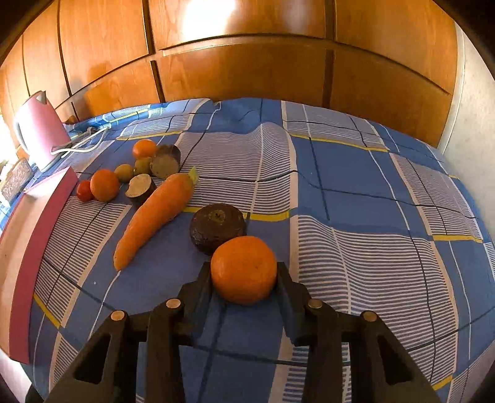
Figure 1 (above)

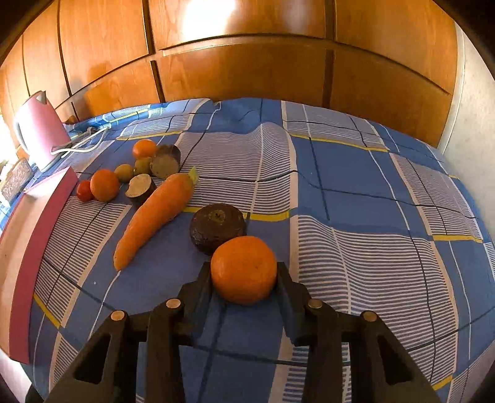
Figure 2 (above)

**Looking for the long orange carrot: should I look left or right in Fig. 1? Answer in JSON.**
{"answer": "left"}

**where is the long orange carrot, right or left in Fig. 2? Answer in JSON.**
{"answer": "left"}

